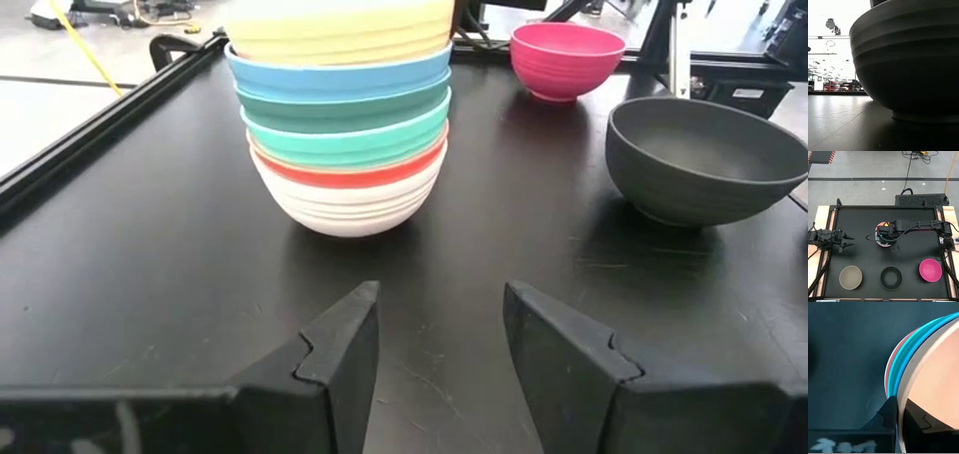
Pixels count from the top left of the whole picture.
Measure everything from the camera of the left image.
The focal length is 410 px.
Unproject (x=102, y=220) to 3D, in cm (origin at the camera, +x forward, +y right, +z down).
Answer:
(34.5, -26.0, -0.8)

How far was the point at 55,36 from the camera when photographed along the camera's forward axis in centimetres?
324.1

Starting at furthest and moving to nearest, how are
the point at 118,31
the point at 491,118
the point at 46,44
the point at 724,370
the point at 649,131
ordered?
the point at 118,31 > the point at 46,44 > the point at 491,118 > the point at 649,131 > the point at 724,370

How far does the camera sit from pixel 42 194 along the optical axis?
369 mm

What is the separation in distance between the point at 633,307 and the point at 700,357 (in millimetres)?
48

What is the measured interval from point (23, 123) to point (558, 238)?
2.920 m

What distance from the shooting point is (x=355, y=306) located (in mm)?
88

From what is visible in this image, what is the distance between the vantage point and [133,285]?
0.293m

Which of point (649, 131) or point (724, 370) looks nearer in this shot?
point (724, 370)

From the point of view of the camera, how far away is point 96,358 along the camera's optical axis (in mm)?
248

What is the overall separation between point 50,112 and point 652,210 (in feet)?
9.888

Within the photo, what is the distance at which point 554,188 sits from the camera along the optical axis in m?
0.402

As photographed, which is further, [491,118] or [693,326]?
[491,118]

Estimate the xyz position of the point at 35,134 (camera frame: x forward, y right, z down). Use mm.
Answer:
(2091, -1921, -500)

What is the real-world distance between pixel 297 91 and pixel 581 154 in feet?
1.136

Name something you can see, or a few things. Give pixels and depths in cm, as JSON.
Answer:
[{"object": "pale orange bowl", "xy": [341, 26], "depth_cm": 20.4}]

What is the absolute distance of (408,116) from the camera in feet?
0.801

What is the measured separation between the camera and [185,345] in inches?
10.15
